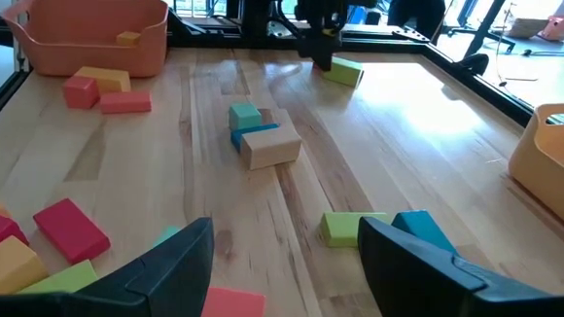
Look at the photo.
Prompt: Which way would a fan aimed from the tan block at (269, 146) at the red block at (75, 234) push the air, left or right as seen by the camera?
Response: Left

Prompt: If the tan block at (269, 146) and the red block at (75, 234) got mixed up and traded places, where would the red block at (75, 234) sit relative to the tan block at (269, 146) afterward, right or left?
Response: Right

